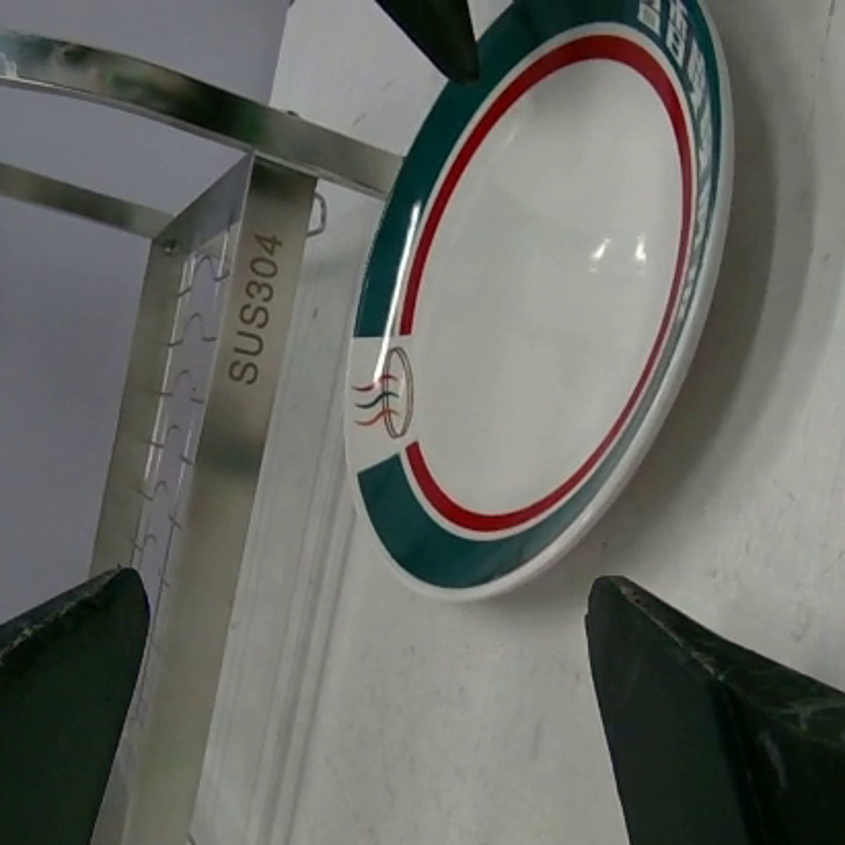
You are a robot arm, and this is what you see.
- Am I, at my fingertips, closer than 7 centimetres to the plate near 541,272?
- no
